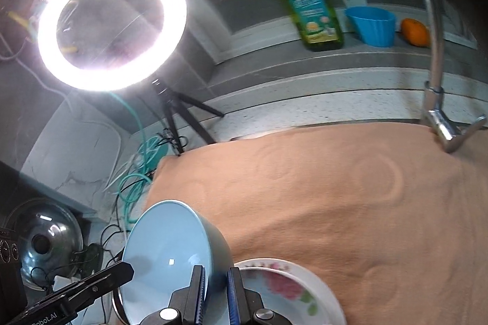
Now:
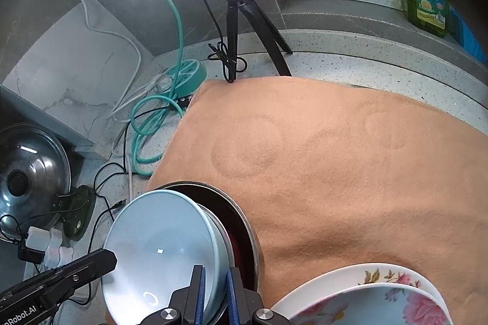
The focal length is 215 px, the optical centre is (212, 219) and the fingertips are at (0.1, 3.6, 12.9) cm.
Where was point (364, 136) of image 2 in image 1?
[256, 176]
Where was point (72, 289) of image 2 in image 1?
[91, 299]
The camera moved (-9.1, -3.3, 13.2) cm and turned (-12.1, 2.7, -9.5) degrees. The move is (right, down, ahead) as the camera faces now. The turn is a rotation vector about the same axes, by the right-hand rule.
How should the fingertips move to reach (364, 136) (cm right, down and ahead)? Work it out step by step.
Same point in image 1: (256, 176)
Lens distortion: too large to triangulate
Depth ≈ 17.1 cm
Right of the camera ≈ 16.0 cm
Down from the camera ≈ -8.8 cm
Offset = (right, down, depth) - fingertips = (16.0, -8.8, 17.1) - (0.1, 3.6, 12.9) = (15.9, -12.4, 4.2) cm
If I closed now, would that point be between the fingertips? no
